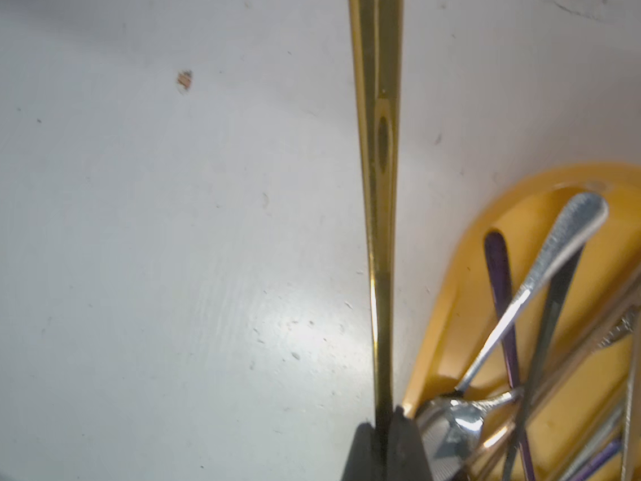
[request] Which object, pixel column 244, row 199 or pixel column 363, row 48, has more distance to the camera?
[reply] pixel column 244, row 199
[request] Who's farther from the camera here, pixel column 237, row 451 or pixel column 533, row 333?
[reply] pixel column 237, row 451
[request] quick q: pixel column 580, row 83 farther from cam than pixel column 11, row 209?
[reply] no
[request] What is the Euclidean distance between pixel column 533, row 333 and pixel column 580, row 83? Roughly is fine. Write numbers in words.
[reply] twelve centimetres
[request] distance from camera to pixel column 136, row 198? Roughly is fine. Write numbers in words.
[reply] twenty-four centimetres
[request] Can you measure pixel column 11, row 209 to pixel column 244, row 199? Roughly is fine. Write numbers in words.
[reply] sixteen centimetres
